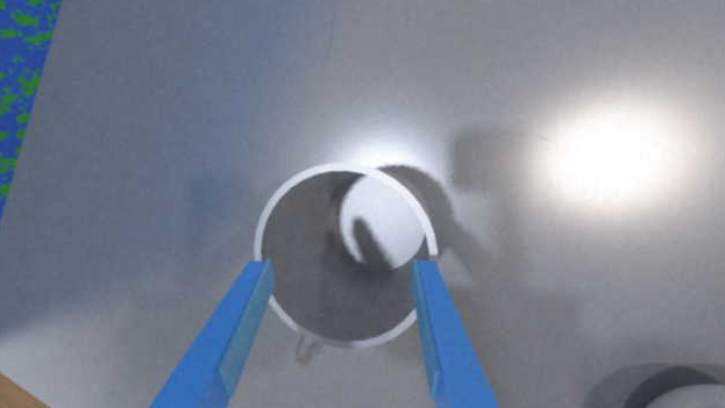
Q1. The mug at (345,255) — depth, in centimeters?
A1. 22.3 cm

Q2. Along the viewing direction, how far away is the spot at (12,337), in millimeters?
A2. 294 mm

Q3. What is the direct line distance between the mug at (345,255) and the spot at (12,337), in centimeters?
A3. 34.0 cm

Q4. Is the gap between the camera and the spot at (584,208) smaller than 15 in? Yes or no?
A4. yes

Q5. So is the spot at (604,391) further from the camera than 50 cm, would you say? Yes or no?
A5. no

